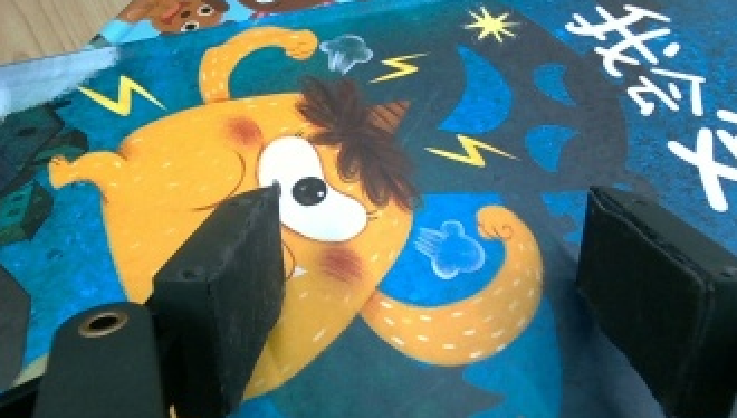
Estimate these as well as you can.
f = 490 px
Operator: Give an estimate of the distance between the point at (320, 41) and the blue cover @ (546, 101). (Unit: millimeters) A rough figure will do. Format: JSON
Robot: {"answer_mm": 70}
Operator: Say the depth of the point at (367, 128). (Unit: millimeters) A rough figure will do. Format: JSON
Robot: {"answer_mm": 130}
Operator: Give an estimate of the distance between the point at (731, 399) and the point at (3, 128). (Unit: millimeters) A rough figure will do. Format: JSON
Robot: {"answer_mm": 172}
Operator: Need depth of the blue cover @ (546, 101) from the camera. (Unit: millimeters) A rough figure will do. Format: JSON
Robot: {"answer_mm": 132}
